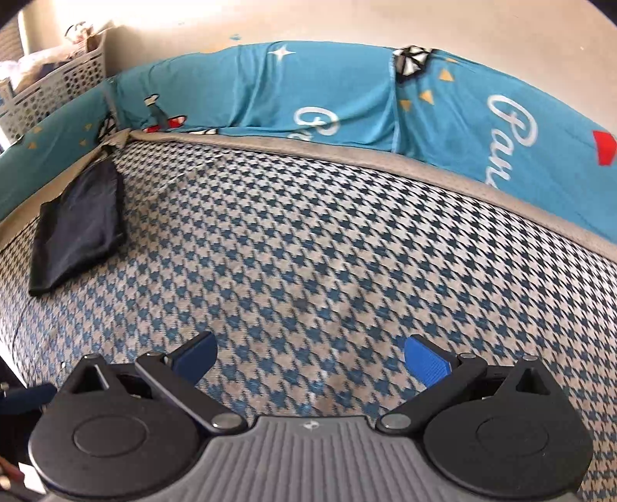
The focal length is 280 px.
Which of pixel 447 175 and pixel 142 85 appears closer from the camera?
pixel 447 175

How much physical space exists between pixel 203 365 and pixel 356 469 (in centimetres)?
8.8

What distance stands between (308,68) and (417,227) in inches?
11.66

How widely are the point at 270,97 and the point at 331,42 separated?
13.8cm

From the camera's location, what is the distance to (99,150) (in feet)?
1.749

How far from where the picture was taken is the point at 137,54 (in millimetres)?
550

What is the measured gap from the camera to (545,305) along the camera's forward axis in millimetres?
236

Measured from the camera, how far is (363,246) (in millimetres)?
306

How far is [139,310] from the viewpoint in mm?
270

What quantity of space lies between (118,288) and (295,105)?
0.373 m

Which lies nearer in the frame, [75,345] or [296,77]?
[75,345]

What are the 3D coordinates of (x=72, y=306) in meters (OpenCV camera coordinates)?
(-0.301, 0.065, 0.271)

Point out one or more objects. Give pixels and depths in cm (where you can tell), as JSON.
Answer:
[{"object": "white perforated basket", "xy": [53, 88]}, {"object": "blue-and-beige houndstooth seat", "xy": [328, 251], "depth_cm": 30.5}]

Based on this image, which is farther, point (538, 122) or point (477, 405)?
point (538, 122)

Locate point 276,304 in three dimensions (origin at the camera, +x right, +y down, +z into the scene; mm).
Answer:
(-30, 51, 270)

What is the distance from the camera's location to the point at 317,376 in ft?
0.731

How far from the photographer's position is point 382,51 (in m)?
0.342

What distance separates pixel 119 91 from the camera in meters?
0.540
